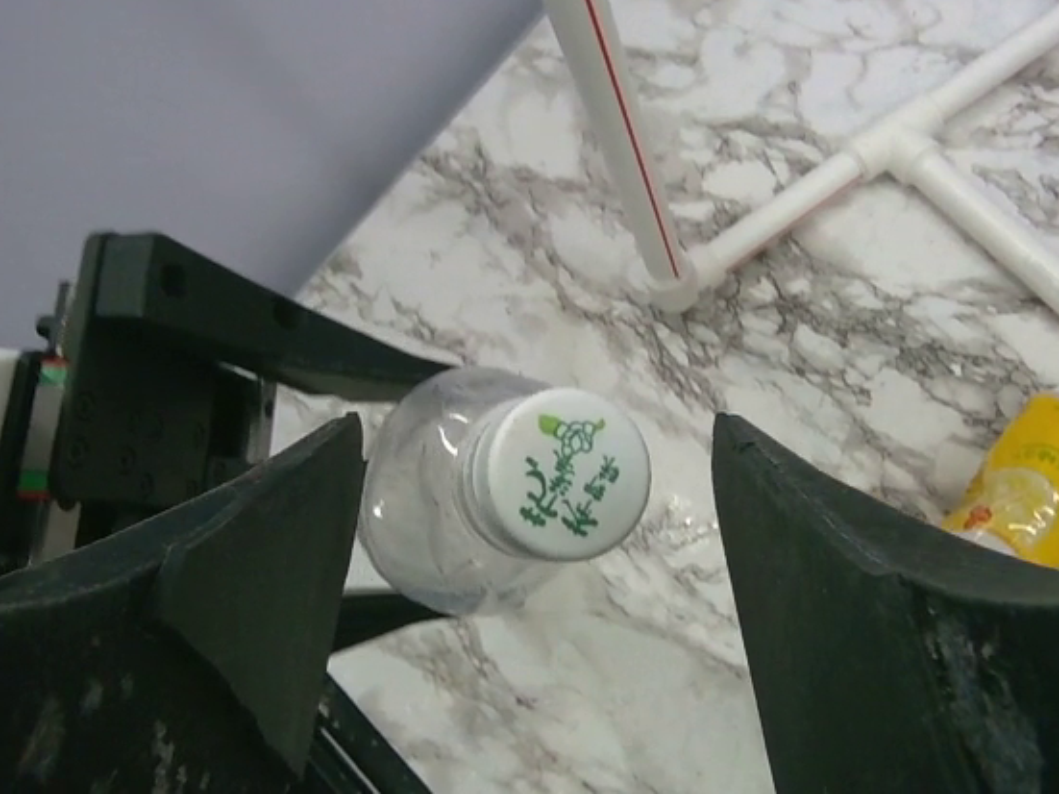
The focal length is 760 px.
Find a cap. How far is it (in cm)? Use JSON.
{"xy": [560, 485], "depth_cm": 12.5}
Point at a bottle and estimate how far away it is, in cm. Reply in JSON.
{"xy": [504, 477], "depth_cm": 12.3}
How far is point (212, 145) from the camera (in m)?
0.558
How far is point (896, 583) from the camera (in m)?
0.068
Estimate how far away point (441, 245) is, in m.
0.624
